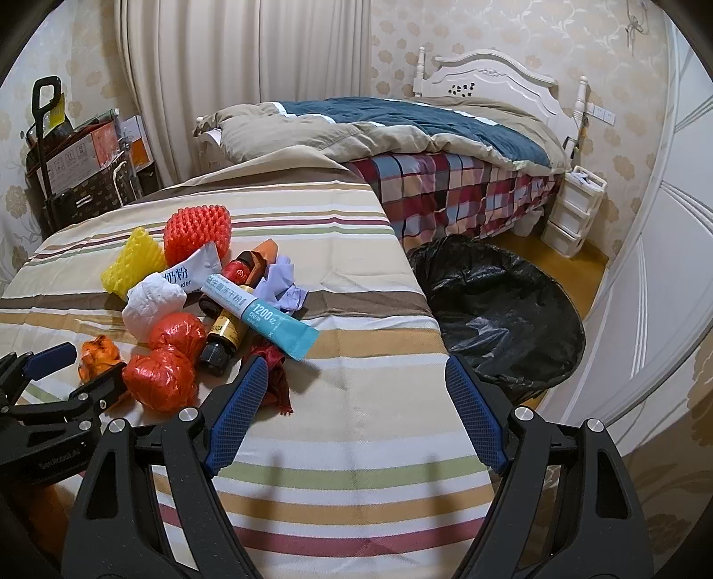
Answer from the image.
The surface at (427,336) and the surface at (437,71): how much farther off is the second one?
65.4 inches
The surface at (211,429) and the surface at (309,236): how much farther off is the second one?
8.8 inches
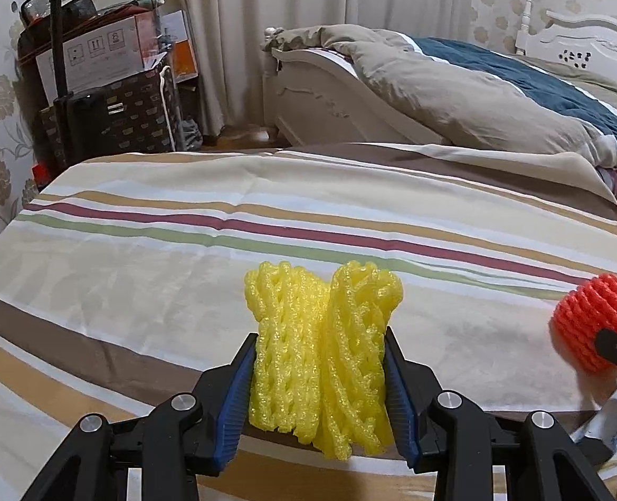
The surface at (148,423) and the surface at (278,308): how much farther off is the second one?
2.0 inches
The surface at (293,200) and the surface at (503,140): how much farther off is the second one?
4.4 inches
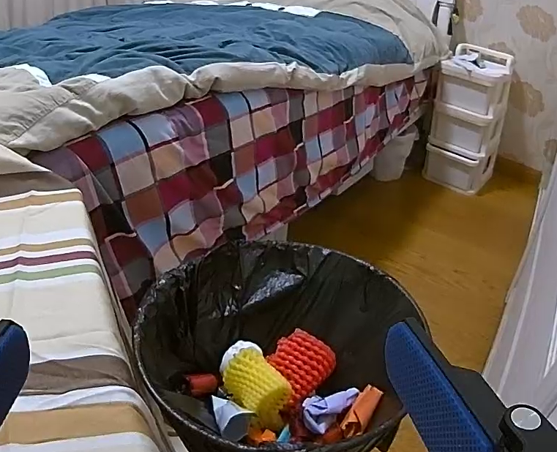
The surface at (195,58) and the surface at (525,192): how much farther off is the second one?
42.9 inches
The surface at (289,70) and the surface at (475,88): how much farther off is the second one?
27.8 inches
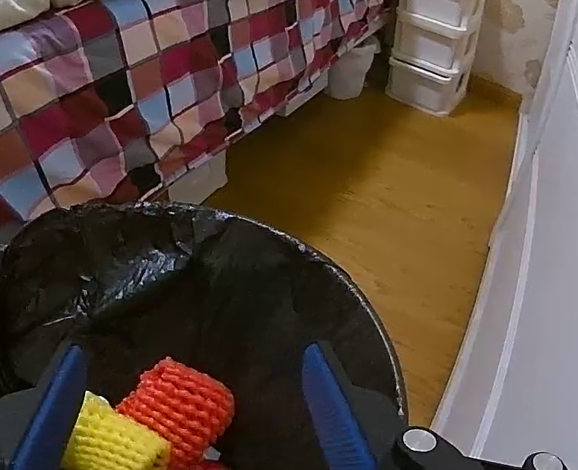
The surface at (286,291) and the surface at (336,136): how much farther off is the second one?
45.9 inches
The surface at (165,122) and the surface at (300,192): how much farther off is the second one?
20.1 inches
